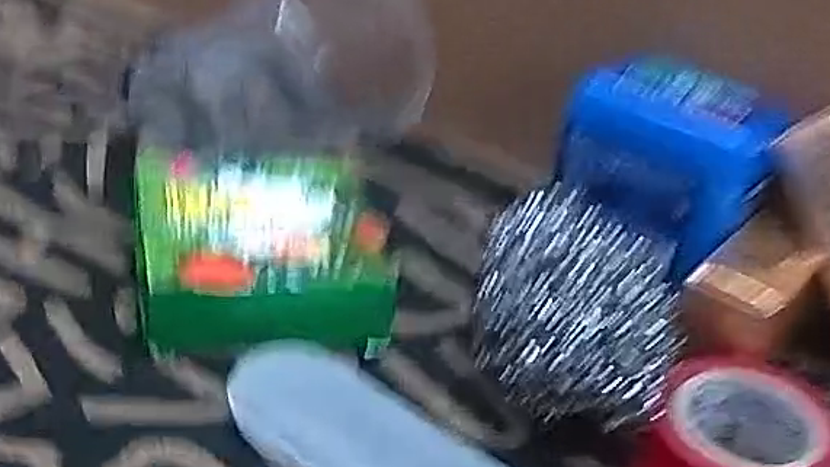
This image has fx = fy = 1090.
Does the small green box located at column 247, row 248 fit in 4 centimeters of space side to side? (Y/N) N
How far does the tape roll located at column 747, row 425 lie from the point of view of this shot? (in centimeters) About 23.7 centimeters from the camera.
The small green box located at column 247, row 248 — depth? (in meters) Its depth is about 0.257 meters.
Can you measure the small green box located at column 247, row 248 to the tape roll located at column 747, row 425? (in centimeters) Just about 12.4 centimeters.
